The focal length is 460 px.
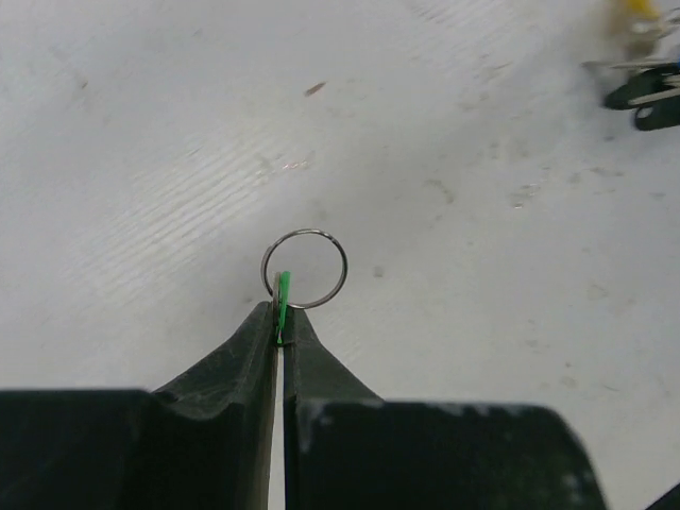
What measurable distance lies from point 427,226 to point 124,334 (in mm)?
184

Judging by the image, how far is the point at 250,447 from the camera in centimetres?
7.6

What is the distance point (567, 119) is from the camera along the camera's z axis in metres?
0.291

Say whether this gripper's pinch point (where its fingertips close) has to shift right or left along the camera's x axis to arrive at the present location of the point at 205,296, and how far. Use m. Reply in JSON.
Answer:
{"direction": "left", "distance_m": 0.057}

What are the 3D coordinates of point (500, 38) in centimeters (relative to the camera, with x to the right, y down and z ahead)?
(9.3, -12.6, 27.8)

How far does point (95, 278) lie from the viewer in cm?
24.0

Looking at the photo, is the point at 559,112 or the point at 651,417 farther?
the point at 651,417

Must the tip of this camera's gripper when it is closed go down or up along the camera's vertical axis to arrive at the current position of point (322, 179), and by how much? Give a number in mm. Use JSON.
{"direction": "up", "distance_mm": 62}

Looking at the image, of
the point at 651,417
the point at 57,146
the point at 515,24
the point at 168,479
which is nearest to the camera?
the point at 168,479

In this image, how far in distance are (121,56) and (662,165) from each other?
32.9cm

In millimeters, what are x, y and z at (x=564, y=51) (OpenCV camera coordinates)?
(133, -121, 287)

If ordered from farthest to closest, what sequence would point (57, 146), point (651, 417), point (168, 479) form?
point (651, 417), point (57, 146), point (168, 479)

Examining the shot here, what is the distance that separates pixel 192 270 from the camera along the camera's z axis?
250 mm

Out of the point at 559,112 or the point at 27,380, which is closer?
the point at 27,380

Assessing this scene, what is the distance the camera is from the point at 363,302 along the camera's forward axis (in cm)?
27.2

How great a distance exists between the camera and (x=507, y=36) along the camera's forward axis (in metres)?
0.279

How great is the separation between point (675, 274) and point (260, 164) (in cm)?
27.3

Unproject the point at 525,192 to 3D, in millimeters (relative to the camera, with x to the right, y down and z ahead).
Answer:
(111, -37, 288)

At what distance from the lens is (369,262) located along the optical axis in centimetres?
27.1

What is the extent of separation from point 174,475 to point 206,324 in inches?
8.61

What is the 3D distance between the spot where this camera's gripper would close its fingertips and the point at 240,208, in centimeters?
12.0

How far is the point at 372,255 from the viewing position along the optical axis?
0.890ft

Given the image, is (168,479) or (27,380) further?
(27,380)

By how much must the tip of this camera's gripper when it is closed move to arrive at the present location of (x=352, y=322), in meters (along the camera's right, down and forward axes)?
(0.025, 0.021, 0.123)

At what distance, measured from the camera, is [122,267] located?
0.796ft

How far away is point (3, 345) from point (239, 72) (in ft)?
0.647
